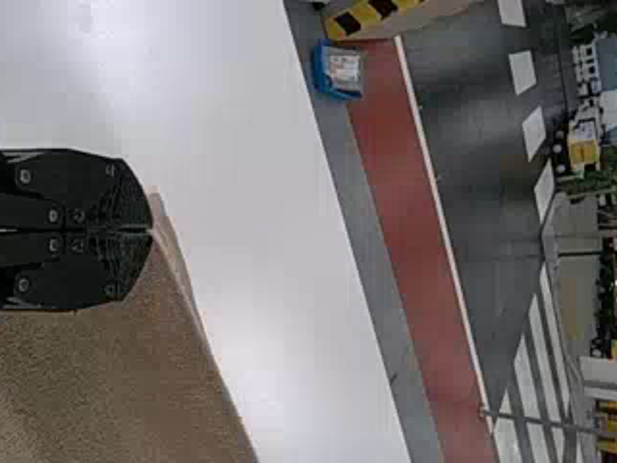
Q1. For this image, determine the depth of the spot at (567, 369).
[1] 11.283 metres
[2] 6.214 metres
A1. [2] 6.214 metres

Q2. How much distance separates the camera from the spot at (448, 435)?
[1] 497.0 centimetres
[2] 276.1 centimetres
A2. [2] 276.1 centimetres

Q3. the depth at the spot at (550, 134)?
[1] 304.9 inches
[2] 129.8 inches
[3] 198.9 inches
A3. [1] 304.9 inches

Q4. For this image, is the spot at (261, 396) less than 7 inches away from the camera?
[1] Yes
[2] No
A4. [2] No

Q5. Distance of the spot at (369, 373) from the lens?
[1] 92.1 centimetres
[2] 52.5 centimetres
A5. [2] 52.5 centimetres

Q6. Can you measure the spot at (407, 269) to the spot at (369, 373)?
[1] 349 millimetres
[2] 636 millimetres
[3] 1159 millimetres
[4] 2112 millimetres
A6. [4] 2112 millimetres

